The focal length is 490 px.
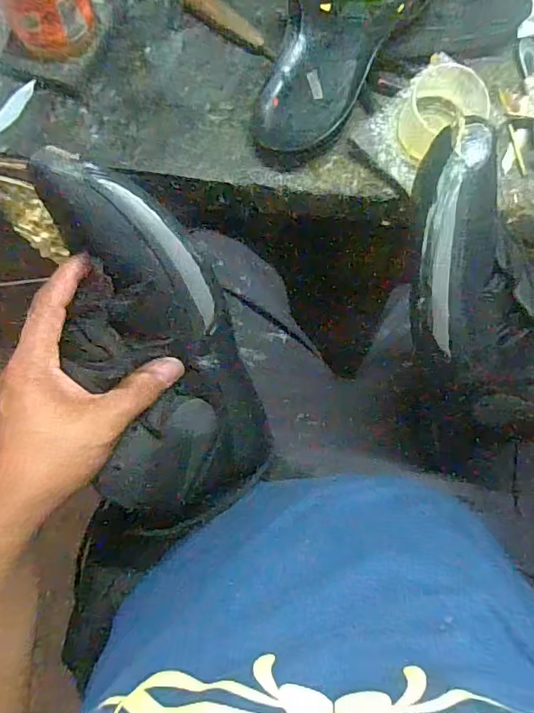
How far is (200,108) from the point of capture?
1.618ft

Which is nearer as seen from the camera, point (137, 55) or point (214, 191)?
point (214, 191)

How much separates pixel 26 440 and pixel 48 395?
0.028 m

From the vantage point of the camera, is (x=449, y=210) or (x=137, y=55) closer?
(x=449, y=210)

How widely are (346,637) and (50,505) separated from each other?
0.765 ft

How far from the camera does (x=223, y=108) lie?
48.9cm

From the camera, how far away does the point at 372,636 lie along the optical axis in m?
0.375

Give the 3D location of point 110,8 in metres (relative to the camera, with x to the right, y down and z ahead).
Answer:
(-0.168, -0.377, 0.509)

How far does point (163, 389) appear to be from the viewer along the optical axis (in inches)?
12.99

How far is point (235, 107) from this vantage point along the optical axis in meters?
0.486

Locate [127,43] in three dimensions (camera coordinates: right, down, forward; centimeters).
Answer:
(-14.9, -33.6, 50.7)

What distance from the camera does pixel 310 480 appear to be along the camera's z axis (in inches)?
15.83

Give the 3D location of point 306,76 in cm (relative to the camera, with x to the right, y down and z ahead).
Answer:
(3.8, -27.4, 45.5)

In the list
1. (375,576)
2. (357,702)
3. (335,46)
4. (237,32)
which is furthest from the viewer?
(237,32)

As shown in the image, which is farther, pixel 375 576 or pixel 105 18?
pixel 105 18

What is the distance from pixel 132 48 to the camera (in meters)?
0.508

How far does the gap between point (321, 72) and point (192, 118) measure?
0.451 ft

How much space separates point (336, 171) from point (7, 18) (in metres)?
0.347

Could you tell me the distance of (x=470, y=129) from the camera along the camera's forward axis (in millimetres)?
260

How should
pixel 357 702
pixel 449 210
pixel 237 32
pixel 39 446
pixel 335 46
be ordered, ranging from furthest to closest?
pixel 237 32
pixel 335 46
pixel 39 446
pixel 449 210
pixel 357 702

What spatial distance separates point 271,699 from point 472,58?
0.553 m

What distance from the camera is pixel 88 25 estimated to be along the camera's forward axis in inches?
18.51

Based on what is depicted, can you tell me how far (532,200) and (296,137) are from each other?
0.235 m
